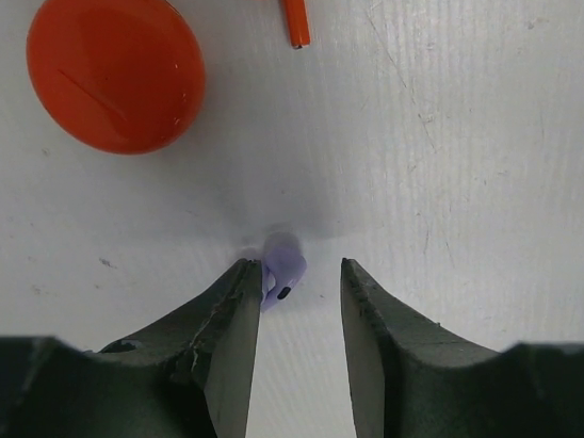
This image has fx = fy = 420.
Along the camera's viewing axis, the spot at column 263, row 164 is 14.9 centimetres out.
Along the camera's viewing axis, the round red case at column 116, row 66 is 11.5 centimetres out.
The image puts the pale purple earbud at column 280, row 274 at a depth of 16.4 centimetres.
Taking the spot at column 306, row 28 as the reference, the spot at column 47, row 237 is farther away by 4.0 centimetres.
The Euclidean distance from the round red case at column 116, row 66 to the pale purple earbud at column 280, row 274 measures 9.2 centimetres.
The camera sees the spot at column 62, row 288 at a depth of 17.6 centimetres.
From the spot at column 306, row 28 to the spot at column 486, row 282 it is 12.6 centimetres.
